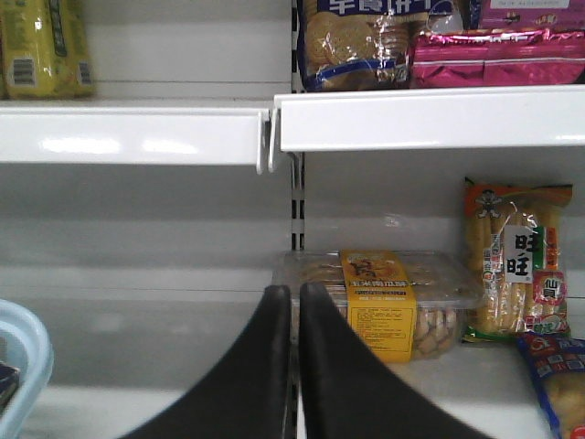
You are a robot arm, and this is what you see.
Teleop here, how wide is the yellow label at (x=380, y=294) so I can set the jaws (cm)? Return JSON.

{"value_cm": 7.2}

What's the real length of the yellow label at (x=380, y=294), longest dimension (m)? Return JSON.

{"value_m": 0.142}

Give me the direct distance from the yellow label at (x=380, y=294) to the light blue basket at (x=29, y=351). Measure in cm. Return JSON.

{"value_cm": 32.5}

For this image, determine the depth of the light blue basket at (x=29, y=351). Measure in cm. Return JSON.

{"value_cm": 31.7}

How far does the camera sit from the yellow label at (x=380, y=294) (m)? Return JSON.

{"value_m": 0.486}

